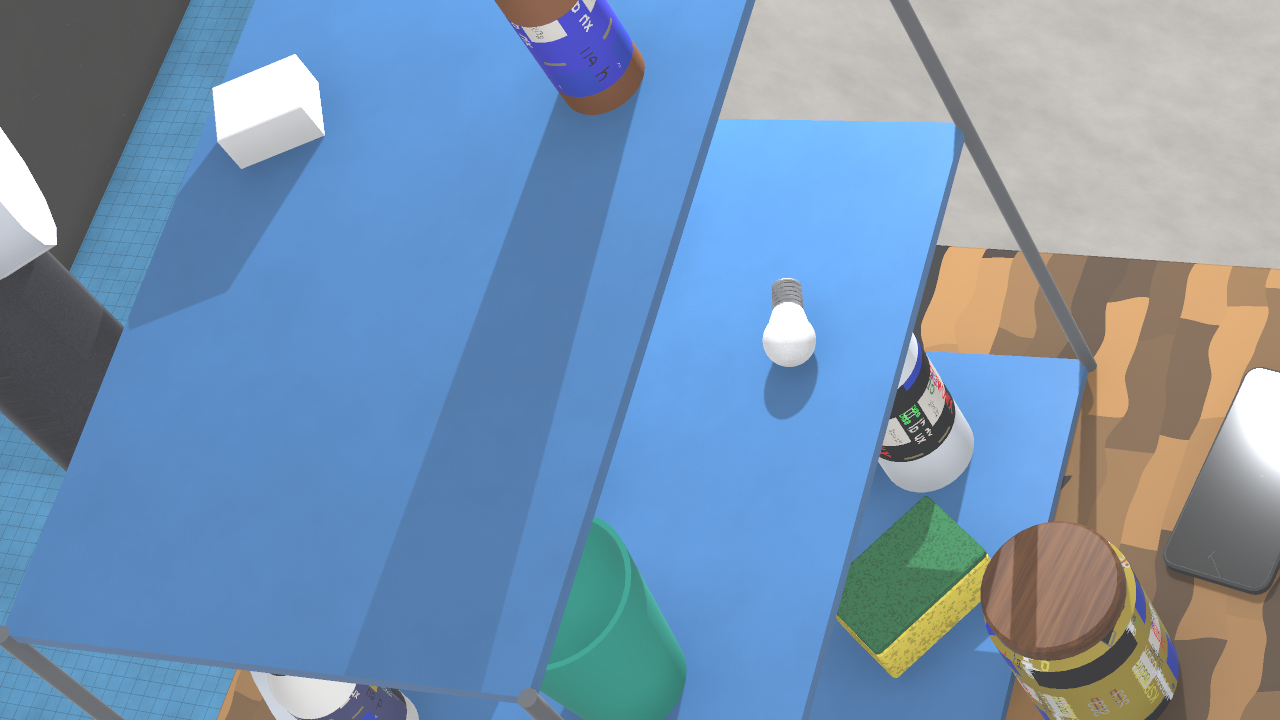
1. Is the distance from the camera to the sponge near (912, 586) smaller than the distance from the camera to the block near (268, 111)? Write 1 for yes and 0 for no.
0
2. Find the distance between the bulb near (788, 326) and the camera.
1.58 meters.
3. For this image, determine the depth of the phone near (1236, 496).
1.76 meters.
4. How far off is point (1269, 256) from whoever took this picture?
2.33 meters.
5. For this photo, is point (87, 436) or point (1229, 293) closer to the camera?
Point (87, 436).
